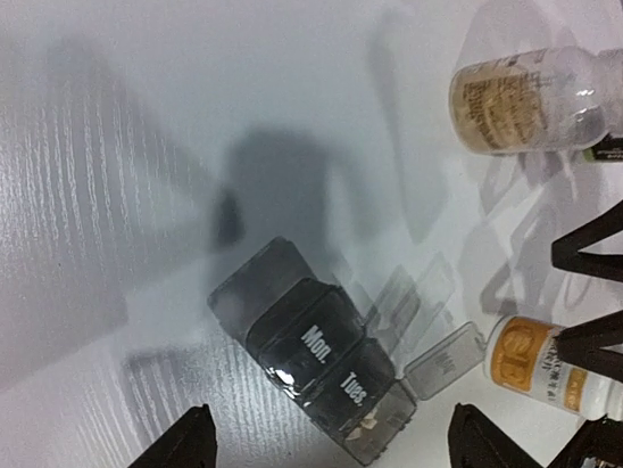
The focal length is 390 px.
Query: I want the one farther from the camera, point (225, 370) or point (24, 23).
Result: Point (225, 370).
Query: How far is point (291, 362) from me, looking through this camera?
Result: 12.8 cm.
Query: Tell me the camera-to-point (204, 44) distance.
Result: 12.2 cm.
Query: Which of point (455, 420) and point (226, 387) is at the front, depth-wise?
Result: Point (455, 420).
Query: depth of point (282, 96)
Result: 13.9 cm.
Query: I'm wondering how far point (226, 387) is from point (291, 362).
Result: 3.1 cm.
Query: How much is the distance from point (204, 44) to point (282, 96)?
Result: 3.5 cm.
